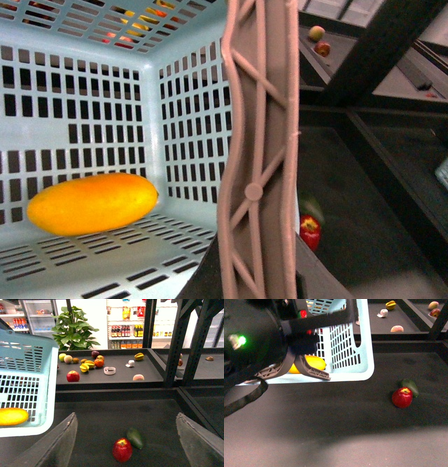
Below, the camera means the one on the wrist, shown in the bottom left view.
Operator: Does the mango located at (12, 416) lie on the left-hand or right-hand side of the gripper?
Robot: Left
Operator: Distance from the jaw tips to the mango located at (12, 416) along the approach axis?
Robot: About 23.5 centimeters
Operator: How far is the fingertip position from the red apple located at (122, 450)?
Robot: About 44.8 centimeters
